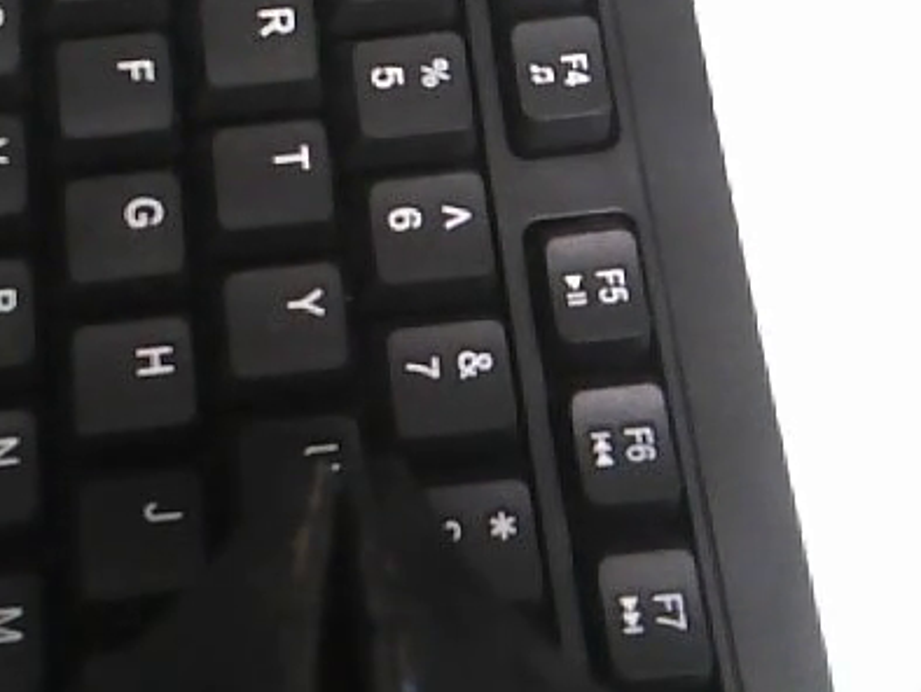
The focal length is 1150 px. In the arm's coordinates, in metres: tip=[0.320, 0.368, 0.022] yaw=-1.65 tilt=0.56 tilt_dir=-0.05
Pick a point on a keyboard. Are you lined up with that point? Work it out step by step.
Keyboard: pixel (120, 211)
Spot straight below the gripper: (338, 594)
Error right in the image ≈ -0.028 m
Error up in the image ≈ 0.046 m
Image right, in the arm's axes = (cos(yaw), sin(yaw)) = (cos(-1.65), sin(-1.65)) = (-0.079, -0.997)
Image up, in the arm's axes = (-sin(yaw), cos(yaw)) = (0.997, -0.079)
Move = error right * image right + error up * image up = -0.028 * (-0.079, -0.997) + 0.046 * (0.997, -0.079) = (0.048, 0.024) m
Goal = tip + move = (0.320, 0.368) + (0.048, 0.024) = (0.368, 0.392) m
Distance to move = sqrt(0.048^2 + 0.024^2) = 0.054 m
Lined up (within 0.02 m)? 0.054 >= 0.02, so no
